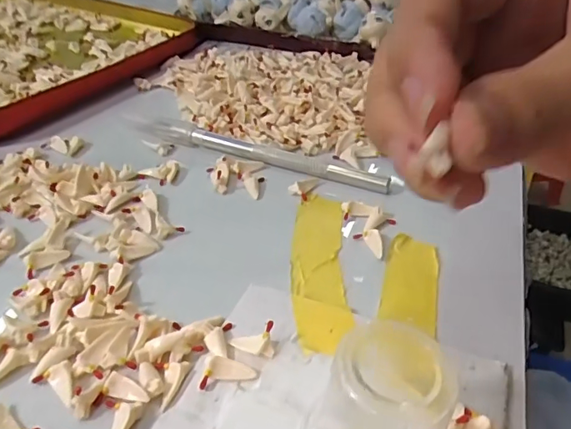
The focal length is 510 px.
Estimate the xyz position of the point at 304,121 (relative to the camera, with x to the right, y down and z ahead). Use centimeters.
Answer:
(1.1, -5.2, 28.3)

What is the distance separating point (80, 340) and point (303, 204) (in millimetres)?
109

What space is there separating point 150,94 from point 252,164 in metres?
0.107

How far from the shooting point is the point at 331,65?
34.5 cm

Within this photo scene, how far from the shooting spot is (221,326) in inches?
6.59

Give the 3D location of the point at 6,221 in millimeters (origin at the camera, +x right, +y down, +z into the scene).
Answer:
(-117, 3, 212)

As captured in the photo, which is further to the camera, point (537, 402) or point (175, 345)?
point (537, 402)

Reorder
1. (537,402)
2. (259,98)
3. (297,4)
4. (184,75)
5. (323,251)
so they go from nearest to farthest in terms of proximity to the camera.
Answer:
1. (323,251)
2. (259,98)
3. (184,75)
4. (297,4)
5. (537,402)

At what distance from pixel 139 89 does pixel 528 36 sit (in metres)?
0.240

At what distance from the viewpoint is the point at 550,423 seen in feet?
2.990

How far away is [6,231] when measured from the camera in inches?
7.87

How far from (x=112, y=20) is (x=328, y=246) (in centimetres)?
31.0

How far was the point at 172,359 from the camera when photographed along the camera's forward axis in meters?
0.156

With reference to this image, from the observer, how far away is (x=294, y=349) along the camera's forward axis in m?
0.159

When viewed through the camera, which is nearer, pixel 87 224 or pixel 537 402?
pixel 87 224

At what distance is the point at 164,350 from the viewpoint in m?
0.157

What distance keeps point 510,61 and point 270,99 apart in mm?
164

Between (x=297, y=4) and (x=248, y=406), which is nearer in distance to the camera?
(x=248, y=406)

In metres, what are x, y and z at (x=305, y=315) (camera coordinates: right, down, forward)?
(0.007, 0.034, 0.173)

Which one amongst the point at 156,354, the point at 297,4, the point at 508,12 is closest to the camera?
the point at 508,12

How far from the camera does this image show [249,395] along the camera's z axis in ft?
0.475

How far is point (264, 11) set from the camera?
0.378m

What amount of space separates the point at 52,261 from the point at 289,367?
10.1cm
